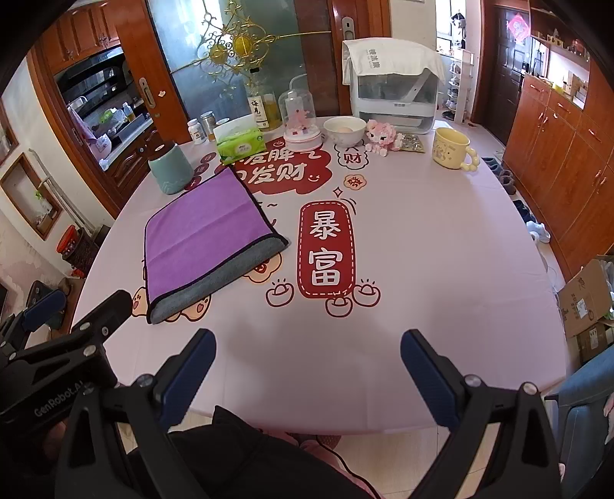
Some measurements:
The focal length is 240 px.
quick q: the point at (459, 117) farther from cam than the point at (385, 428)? Yes
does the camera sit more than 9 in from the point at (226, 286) Yes
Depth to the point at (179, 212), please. 20.3 in
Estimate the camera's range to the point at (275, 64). 22.8 in
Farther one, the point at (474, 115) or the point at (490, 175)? The point at (474, 115)
